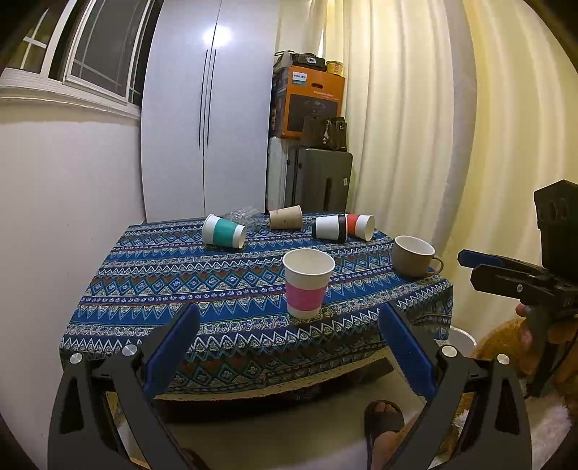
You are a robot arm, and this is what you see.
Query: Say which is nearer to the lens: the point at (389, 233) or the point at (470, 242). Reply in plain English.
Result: The point at (470, 242), by the look of it.
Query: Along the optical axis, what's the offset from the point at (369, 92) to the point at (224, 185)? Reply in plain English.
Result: Looks like 22.0 inches.
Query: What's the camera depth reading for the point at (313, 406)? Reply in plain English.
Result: That's 20.9 inches.
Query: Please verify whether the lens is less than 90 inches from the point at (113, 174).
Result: yes
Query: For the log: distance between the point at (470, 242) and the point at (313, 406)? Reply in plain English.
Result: Around 34.5 inches, point to point.
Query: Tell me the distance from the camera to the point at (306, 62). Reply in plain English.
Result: Maybe 46.1 inches.
